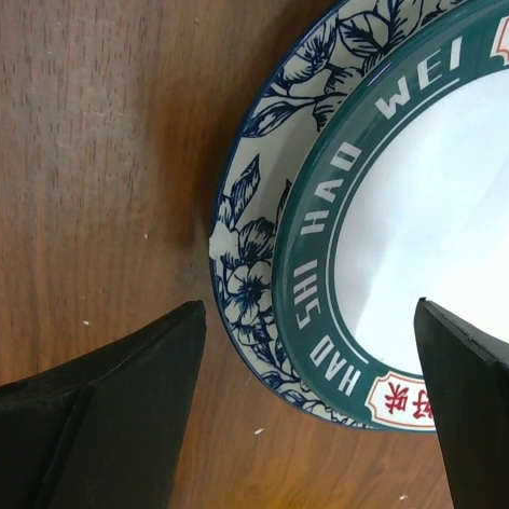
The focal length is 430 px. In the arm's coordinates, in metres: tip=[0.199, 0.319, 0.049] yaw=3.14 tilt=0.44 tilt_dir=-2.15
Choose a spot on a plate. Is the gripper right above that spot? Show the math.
Plate: pixel (475, 180)
Spot straight below the gripper: (301, 289)
Gap right in the image ≈ 0.073 m
Gap up in the image ≈ 0.033 m
Image right, in the arm's axes = (cos(yaw), sin(yaw)) = (cos(3.14), sin(3.14)) = (-1.000, 0.002)
Image up, in the arm's axes = (-sin(yaw), cos(yaw)) = (-0.002, -1.000)
Move = gap right × image right + gap up × image up = 0.073 × (-1.000, 0.002) + 0.033 × (-0.002, -1.000) = (-0.073, -0.033) m
Target = tip + move = (0.199, 0.319) + (-0.073, -0.033) = (0.126, 0.286) m
Distance to move = √((-0.073)² + (-0.033)²) = 0.080 m
Lined up (within 0.02 m)? 0.080 ≥ 0.02, so no
